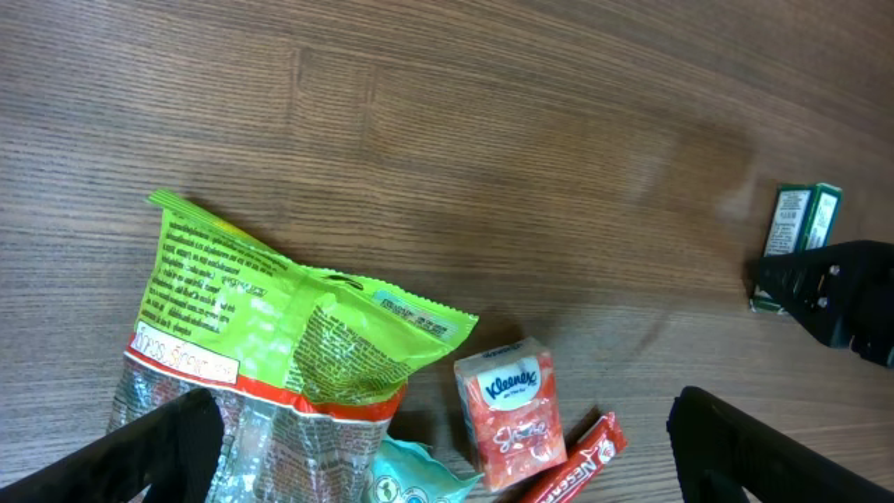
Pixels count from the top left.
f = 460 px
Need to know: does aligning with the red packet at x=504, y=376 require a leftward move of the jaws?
no
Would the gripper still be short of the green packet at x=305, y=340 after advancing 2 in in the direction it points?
yes
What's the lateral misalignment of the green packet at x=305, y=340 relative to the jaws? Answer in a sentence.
The lateral move that lines the hand up with the green packet at x=305, y=340 is 5.8 cm to the left.
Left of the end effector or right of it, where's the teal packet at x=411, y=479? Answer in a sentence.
With respect to the fingers, the teal packet at x=411, y=479 is located on the left.
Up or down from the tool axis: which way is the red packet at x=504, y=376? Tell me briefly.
It's down in the gripper's frame.
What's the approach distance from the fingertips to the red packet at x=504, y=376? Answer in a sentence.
To be level with the red packet at x=504, y=376, the gripper must still advance 11.8 cm.
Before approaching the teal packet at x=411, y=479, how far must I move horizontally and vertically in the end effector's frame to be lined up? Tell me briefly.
You'd move 1.8 cm to the left and 13.4 cm down.
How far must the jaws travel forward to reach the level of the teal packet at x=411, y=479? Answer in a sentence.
Depth-wise, along the approach, the teal packet at x=411, y=479 lies in front of the fingers by 8.6 cm.
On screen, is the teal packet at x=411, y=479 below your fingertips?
Yes.
